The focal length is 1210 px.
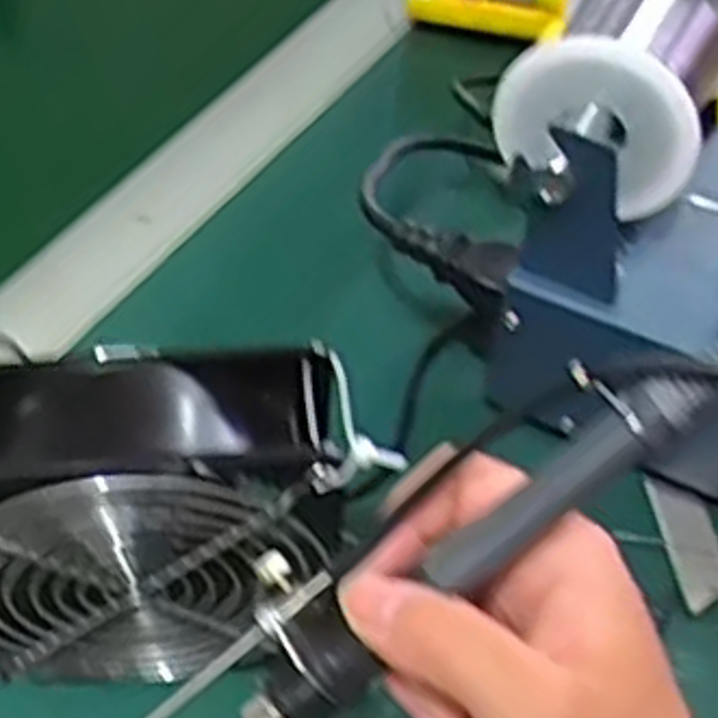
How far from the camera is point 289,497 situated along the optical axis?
1.047ft

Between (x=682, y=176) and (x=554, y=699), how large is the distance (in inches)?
7.71

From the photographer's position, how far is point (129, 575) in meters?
0.34

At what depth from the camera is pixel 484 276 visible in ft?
1.44

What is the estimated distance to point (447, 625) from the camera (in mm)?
276

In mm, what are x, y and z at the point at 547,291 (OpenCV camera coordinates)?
(62, -22, 418)

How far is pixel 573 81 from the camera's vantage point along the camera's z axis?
401 mm

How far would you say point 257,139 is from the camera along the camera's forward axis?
56.6 centimetres

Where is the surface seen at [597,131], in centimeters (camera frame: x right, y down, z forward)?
(7.5, -7.2, 40.6)

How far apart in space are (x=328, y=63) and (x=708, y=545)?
29.4 cm

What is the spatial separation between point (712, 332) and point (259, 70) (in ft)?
0.93

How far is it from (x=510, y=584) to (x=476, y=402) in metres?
0.17

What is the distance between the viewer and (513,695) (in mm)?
269

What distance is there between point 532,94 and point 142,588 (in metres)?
0.20

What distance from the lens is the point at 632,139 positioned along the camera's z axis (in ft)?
1.32

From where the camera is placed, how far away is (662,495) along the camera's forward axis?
44.8 cm

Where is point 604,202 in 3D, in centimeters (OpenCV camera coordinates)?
(7.5, -4.7, 39.0)
